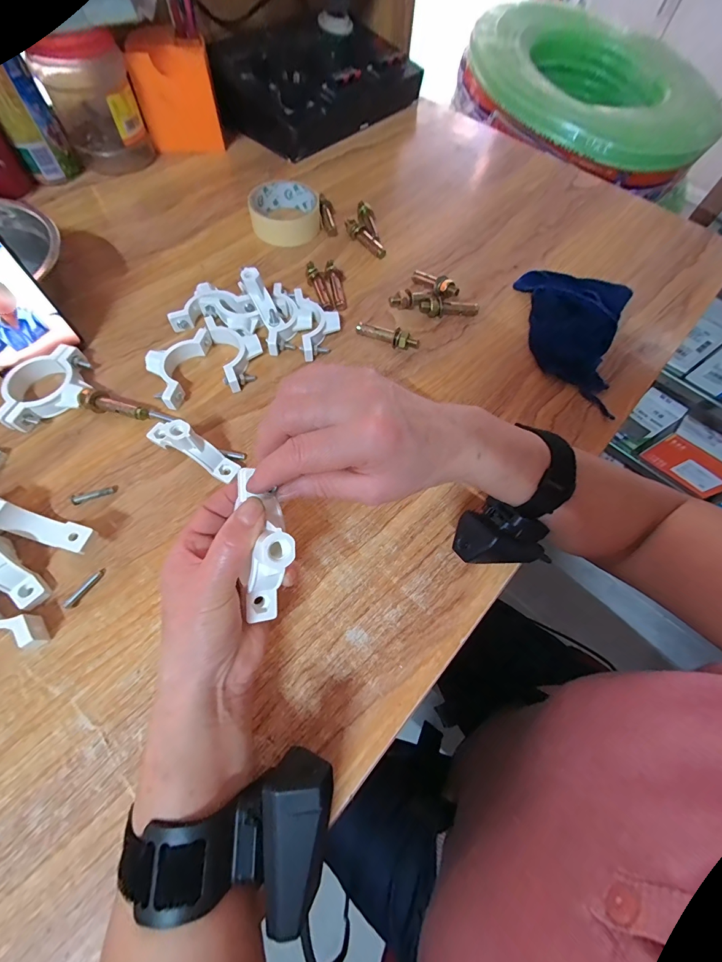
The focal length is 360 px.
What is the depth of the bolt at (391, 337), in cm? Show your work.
Edges: (355, 332), (419, 341)
Physical span ≈ 6.7 cm
Apparent span = √((419 − 355)² + (341 − 332)²) = 65 px
Distance from the camera = focal length × physical span / apparent span = 360 × 6.7 / 65 = 37.1 cm
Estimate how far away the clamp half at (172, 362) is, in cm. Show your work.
Edges: (147, 370), (212, 340)
Physical span ≈ 6.9 cm
Apparent span = √((212 − 147)² + (370 − 340)²) = 72 px
Distance from the camera = focal length × physical span / apparent span = 360 × 6.9 / 72 = 34.5 cm
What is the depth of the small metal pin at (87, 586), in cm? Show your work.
Edges: (65, 609), (105, 569)
Physical span ≈ 4.2 cm
Apparent span = √((105 − 65)² + (609 − 569)²) = 57 px
Distance from the camera = focal length × physical span / apparent span = 360 × 4.2 / 57 = 26.5 cm
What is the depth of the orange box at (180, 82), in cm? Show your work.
Edges: (159, 26), (185, 153)
Physical span ≈ 17.5 cm
Apparent span = √((185 − 159)² + (153 − 26)²) = 130 px
Distance from the camera = focal length × physical span / apparent span = 360 × 17.5 / 130 = 48.5 cm
